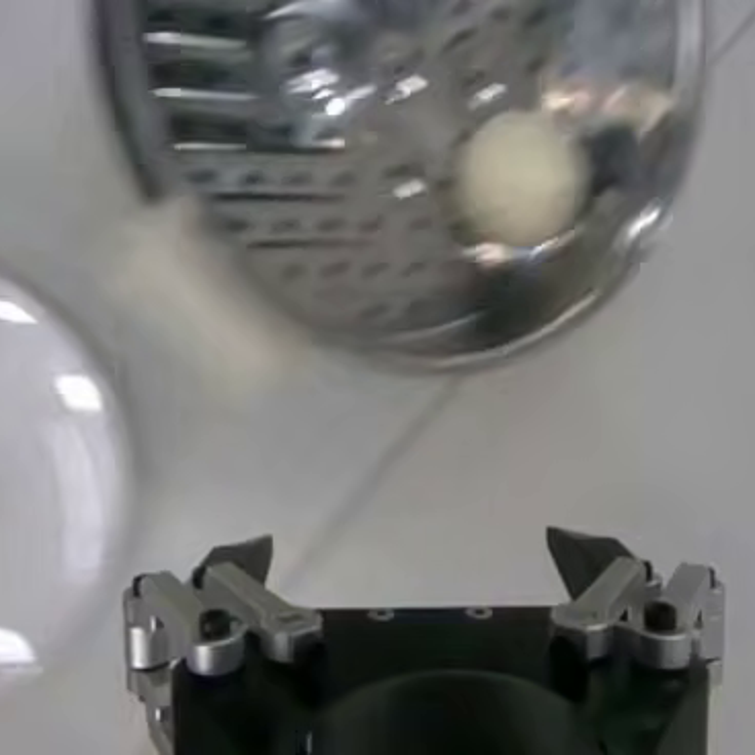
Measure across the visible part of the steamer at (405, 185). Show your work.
Real size ~ 26.7 cm
Edge pixels: (142, 185), (678, 185)
Size in pixels = 678 - 142 = 536 px
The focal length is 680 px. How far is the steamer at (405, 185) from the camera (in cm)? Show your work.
Depth = focal length * real size / size in pixels = 680 * 26.7 / 536 = 33.9 cm
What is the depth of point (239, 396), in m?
0.499
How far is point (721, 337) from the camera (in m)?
0.552
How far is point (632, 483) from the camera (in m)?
0.607
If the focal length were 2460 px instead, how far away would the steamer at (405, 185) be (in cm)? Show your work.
Depth = focal length * real size / size in pixels = 2460 * 26.7 / 536 = 122.5 cm
